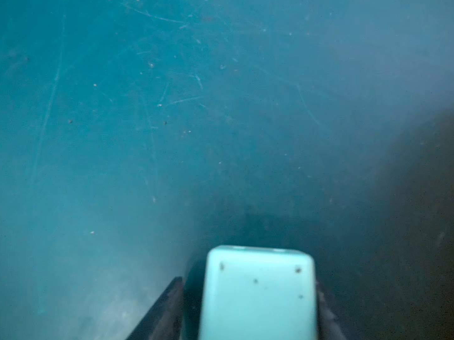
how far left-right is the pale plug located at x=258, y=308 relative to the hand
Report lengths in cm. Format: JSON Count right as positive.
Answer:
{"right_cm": 0.2}
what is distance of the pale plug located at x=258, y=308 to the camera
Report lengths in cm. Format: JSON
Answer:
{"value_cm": 7.4}
